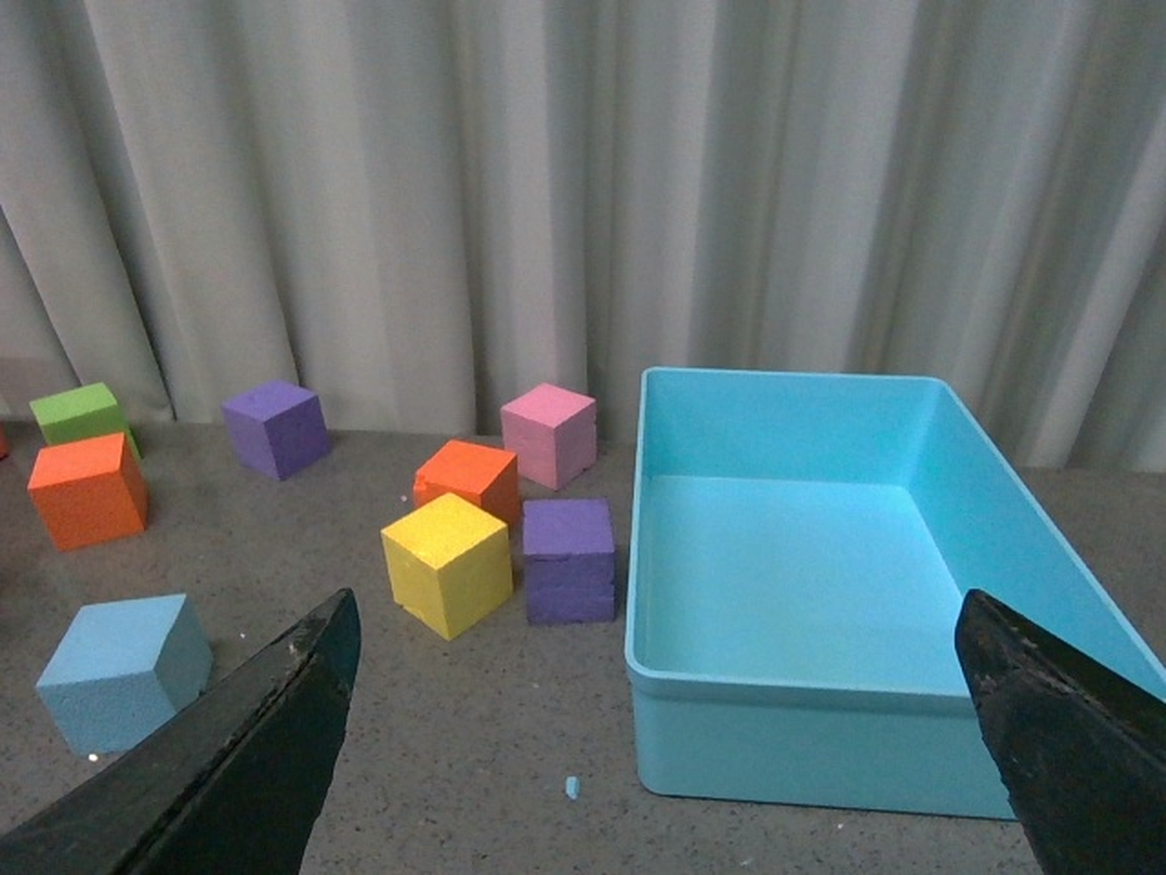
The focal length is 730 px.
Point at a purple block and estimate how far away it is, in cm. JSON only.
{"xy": [277, 429], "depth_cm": 62.8}
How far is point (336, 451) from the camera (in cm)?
68.7
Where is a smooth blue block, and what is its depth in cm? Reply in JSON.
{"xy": [132, 660], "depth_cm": 38.0}
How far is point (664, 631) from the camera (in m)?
0.477
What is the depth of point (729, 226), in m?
0.633
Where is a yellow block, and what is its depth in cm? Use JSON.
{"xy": [447, 551], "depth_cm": 45.2}
